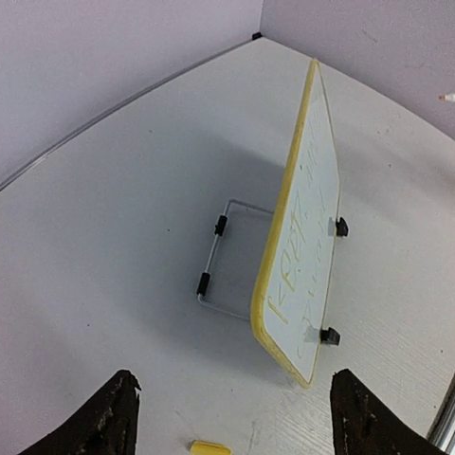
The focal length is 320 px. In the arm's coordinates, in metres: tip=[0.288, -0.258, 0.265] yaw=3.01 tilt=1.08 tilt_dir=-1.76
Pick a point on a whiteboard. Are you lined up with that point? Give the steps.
Whiteboard: at (290, 289)
Where the gripper would land if lowered straight down: (216, 414)
Gap right in the picture ≈ 0.044 m
Gap up in the picture ≈ 0.076 m
Picture right, in the arm's axes = (cos(yaw), sin(yaw)) = (cos(3.01), sin(3.01)) = (-0.991, 0.131)
Picture up, in the arm's axes = (-sin(yaw), cos(yaw)) = (-0.131, -0.991)
Move = gap right × picture right + gap up × picture up = 0.044 × (-0.991, 0.131) + 0.076 × (-0.131, -0.991) = (-0.054, -0.070) m
New position = tip + move = (0.288, -0.258) + (-0.054, -0.070) = (0.234, -0.328) m
Distance to move = √((-0.054)² + (-0.070)²) = 0.088 m
Lined up (within 0.02 m)? 0.088 ≥ 0.02, so no
